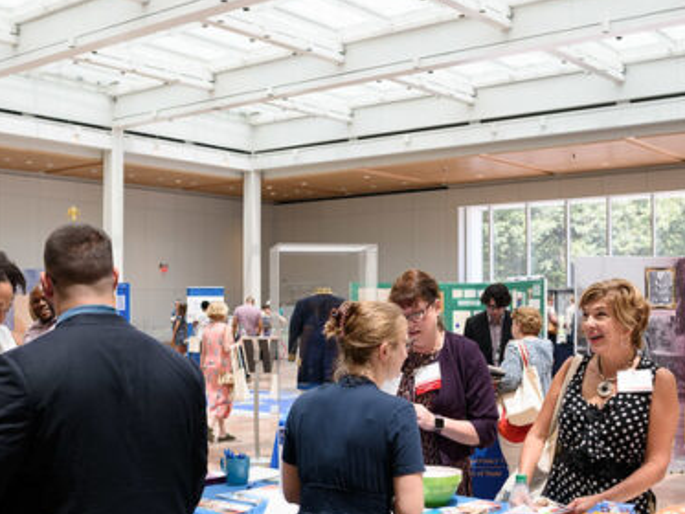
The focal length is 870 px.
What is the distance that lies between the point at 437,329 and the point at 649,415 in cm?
87

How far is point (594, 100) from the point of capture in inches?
564

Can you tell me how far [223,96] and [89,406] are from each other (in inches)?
514

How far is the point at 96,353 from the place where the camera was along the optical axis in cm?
163

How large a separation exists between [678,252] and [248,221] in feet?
31.0

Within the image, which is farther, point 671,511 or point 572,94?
point 572,94

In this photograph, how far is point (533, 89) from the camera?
15.0m

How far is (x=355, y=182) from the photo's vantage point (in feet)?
70.5

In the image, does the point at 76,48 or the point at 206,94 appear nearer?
the point at 76,48

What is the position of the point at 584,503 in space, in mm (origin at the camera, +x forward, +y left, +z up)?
(2719, -758, -773)

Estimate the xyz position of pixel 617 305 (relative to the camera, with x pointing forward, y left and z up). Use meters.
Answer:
(2.90, -0.91, -0.16)

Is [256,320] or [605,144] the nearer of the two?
[256,320]

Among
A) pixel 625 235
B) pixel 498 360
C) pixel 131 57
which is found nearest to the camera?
pixel 498 360

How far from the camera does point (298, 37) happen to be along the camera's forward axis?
1159 cm

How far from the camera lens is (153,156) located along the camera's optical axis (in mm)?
17810

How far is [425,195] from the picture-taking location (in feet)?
74.3

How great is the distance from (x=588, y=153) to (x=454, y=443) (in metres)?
14.1

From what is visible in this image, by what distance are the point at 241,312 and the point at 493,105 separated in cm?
624

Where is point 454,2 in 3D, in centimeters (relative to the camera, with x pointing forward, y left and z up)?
(975, -124, 282)

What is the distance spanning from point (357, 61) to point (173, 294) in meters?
12.9

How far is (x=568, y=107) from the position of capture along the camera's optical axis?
1460 centimetres

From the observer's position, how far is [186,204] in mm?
24074

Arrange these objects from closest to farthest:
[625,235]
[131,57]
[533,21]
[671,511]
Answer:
[671,511]
[533,21]
[131,57]
[625,235]
